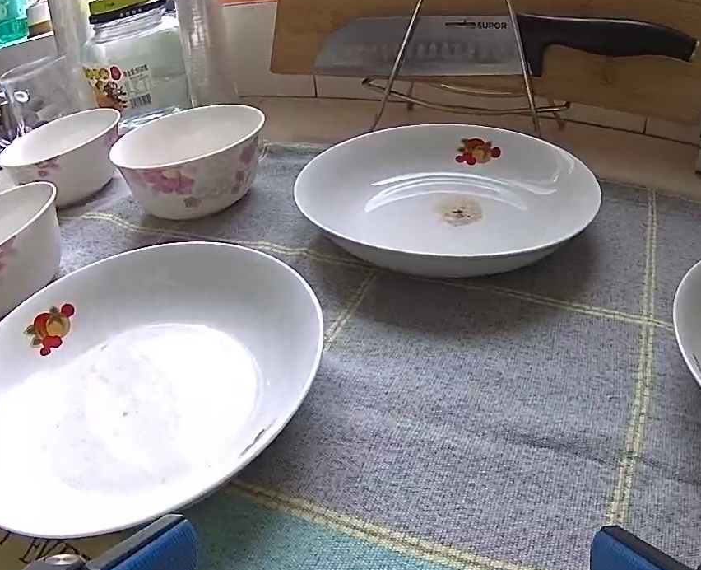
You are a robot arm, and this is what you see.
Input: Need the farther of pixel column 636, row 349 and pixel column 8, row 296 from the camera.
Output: pixel column 8, row 296
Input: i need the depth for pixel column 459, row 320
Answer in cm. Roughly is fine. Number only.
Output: 30
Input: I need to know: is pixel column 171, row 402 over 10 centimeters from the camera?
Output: yes
